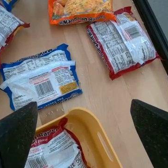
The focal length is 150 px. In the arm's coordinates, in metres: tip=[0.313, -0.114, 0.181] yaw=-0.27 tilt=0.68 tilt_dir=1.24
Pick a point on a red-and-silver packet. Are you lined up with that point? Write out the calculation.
Red-and-silver packet: pixel (51, 149)
Where the gripper would land if it went straight down: (69, 124)
Offset right in the image ≈ -0.030 m
Offset up in the image ≈ -0.041 m
Image right, in the arm's axes = (cos(yaw), sin(yaw)) = (cos(-0.27), sin(-0.27)) = (0.964, -0.267)
Image up, in the arm's axes = (-sin(yaw), cos(yaw)) = (0.267, 0.964)
Move = offset right × image right + offset up × image up = -0.030 × (0.964, -0.267) + (-0.041) × (0.267, 0.964) = (-0.040, -0.032) m
Goal = tip + move = (0.313, -0.114) + (-0.040, -0.032) = (0.273, -0.146) m
Distance to move = √((-0.040)² + (-0.032)²) = 0.051 m
Lined up (within 0.02 m)? 0.051 ≥ 0.02, so no
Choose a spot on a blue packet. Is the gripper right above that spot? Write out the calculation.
Blue packet: pixel (40, 79)
Where the gripper would land if it went straight down: (69, 124)
Offset right in the image ≈ -0.054 m
Offset up in the image ≈ 0.076 m
Image right, in the arm's axes = (cos(yaw), sin(yaw)) = (cos(-0.27), sin(-0.27)) = (0.964, -0.267)
Image up, in the arm's axes = (-sin(yaw), cos(yaw)) = (0.267, 0.964)
Move = offset right × image right + offset up × image up = -0.054 × (0.964, -0.267) + 0.076 × (0.267, 0.964) = (-0.032, 0.088) m
Goal = tip + move = (0.313, -0.114) + (-0.032, 0.088) = (0.281, -0.026) m
Distance to move = √((-0.032)² + 0.088²) = 0.094 m
Lined up (within 0.02 m)? 0.094 ≥ 0.02, so no
